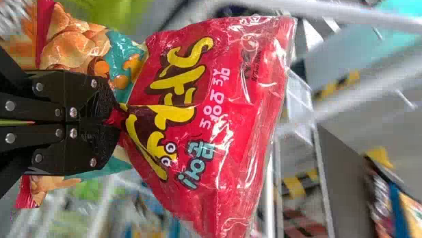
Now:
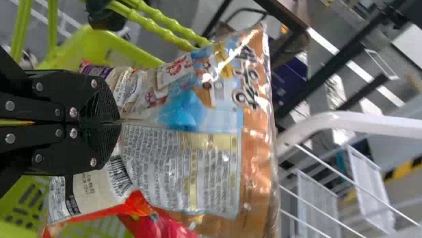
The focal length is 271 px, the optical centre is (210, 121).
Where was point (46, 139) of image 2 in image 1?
on the gripper
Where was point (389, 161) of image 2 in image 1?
[319, 83]
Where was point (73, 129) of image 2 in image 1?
on the gripper
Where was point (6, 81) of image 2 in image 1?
on the gripper
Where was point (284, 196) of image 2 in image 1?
hidden
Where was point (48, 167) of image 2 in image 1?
on the gripper
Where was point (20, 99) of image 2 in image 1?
on the gripper
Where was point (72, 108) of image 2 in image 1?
on the gripper
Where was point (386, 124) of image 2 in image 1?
[280, 1]
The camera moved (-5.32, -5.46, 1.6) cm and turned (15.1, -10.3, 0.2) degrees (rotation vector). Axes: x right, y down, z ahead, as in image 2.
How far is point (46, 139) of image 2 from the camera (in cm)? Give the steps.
Same point in image 1: it moves with the camera, so can't triangulate
Depth ≈ 11.3 cm
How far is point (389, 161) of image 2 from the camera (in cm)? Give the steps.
Same point in image 1: (319, 83)
Lens distortion: small
With the camera's turn undone = (319, 83) rotated by (-15.1, 10.3, -0.2) degrees = (381, 154)
Parallax in x = 381 − 389 = -8 px, too small to triangulate
Depth ≈ 177.0 cm
